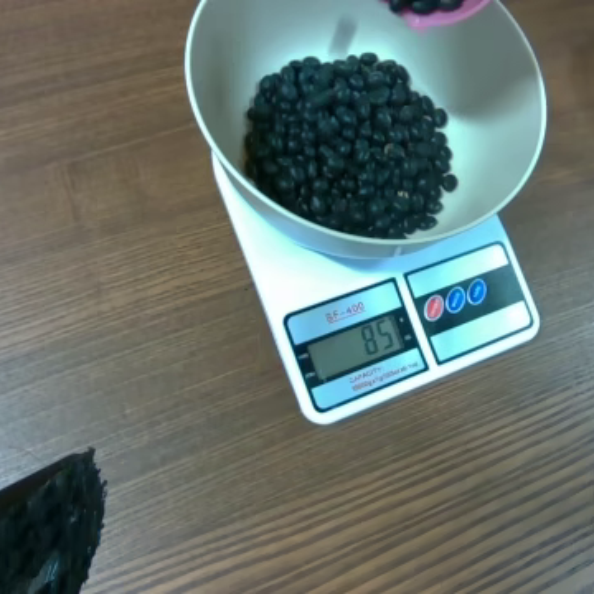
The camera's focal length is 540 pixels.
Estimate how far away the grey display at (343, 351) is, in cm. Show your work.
Physical size ≈ 4.9 cm
Edge pixels: (314, 363), (397, 331)
Apparent size = √((397 − 314)² + (363 − 331)²) = 89 px
Distance from the camera = focal length × physical size ÷ apparent size = 540 × 4.9 ÷ 89 = 29.7 cm
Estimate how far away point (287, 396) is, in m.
0.297
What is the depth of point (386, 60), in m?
0.316
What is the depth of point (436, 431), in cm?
30.8
